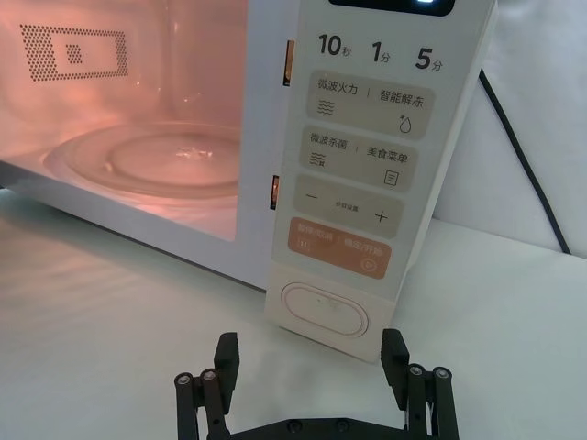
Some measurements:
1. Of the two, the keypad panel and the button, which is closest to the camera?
The keypad panel.
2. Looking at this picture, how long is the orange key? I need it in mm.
59 mm.
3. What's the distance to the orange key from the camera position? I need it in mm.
205 mm.
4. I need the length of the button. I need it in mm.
56 mm.
